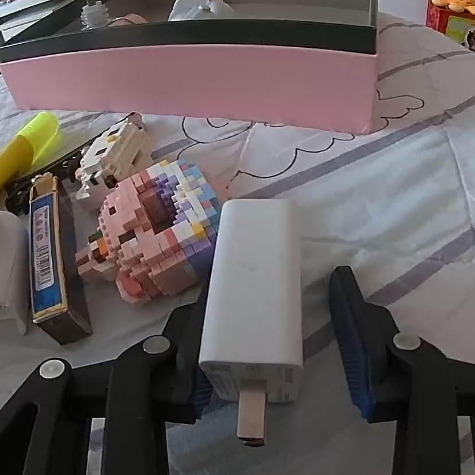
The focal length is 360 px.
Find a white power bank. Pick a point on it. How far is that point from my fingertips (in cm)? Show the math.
Where the fingertips would meet: at (280, 287), depth ≈ 12.9 cm
White power bank: at (253, 285), depth ≈ 8.3 cm
Ahead = object depth - fingertip depth = 8.3 - 12.9 = -4.6 cm
Right of the fingertips ≈ -0.7 cm
Down from the fingertips ≈ -1.4 cm
Total distance = √(ahead² + right² + down²) = √((-4.6)² + (-0.7)² + (-1.4)²) = 4.9 cm
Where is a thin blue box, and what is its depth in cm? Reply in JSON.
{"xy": [52, 255], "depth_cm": 11.0}
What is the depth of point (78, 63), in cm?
19.0
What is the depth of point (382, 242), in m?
0.13
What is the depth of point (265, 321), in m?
0.07
